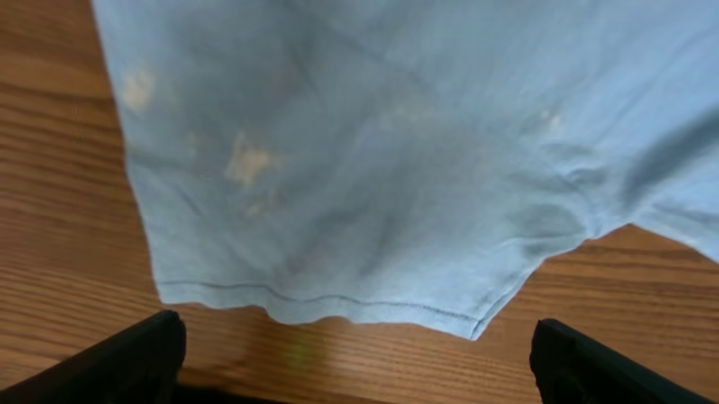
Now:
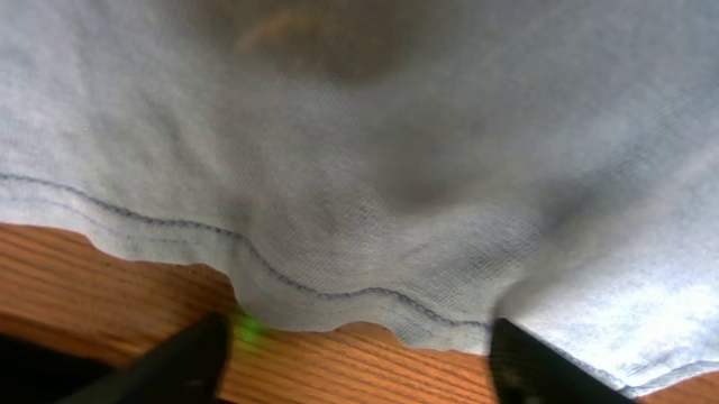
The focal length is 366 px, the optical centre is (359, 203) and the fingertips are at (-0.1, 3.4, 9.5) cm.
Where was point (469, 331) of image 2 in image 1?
[381, 308]
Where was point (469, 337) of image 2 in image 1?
[383, 311]
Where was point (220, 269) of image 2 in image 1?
[260, 305]
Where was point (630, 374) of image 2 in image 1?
[475, 312]
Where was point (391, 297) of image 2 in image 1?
[336, 299]
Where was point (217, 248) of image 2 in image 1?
[256, 294]
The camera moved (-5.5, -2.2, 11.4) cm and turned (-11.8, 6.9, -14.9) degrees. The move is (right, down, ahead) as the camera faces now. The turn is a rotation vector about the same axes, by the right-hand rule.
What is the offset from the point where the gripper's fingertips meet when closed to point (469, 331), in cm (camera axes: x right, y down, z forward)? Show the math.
Same point in image 1: (381, 308)
Lens distortion: small
With the camera's turn undone = (381, 308) rotated by (11.8, -6.9, 14.9) degrees = (320, 227)
Parallax in x = 320 - 469 = -149 px
Pixels from centre = 320 - 359 = -39 px
Depth = (focal length * move right - pixels from centre * move ahead) / parallax = (366 * (-5.5) - (-39) * 11.4) / (-149) = (-2013 - (-444.6)) / (-149) = -1568.4 / (-149) = 10.5 cm
Right of the camera = (x - centre x) * depth / focal length = (469 - 359) * 10.5 / 366 = 3.2 cm
Down from the camera = (y - centre y) * depth / focal length = (331 - 203) * 10.5 / 366 = 3.7 cm
From the fingertips = (right, down, depth) - fingertips = (3.2, 3.7, 10.5) - (-0.1, 3.4, 9.5) = (3.3, 0.3, 1.0) cm
Between the fingers? maybe
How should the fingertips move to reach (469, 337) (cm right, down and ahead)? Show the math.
Same point in image 1: (383, 311)
Lens distortion: small
With the camera's turn undone = (383, 311) rotated by (11.8, -6.9, 14.9) degrees = (321, 230)
Parallax in x = 321 - 469 = -148 px
Pixels from centre = 321 - 359 = -38 px
Depth = (focal length * move right - pixels from centre * move ahead) / parallax = (366 * (-5.5) - (-38) * 11.4) / (-148) = (-2013 - (-433.2)) / (-148) = -1579.8 / (-148) = 10.7 cm
Right of the camera = (x - centre x) * depth / focal length = (469 - 359) * 10.7 / 366 = 3.2 cm
Down from the camera = (y - centre y) * depth / focal length = (337 - 203) * 10.7 / 366 = 3.9 cm
From the fingertips = (right, down, depth) - fingertips = (3.2, 3.9, 10.7) - (-0.1, 3.4, 9.5) = (3.3, 0.5, 1.2) cm
Between the fingers? maybe
